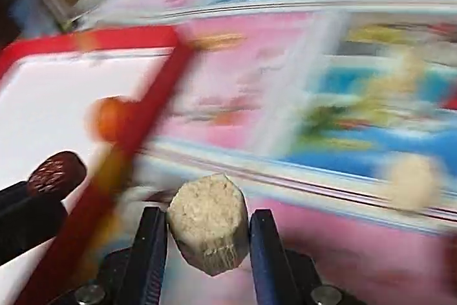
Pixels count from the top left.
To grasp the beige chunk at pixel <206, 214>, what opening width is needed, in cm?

2.3 cm

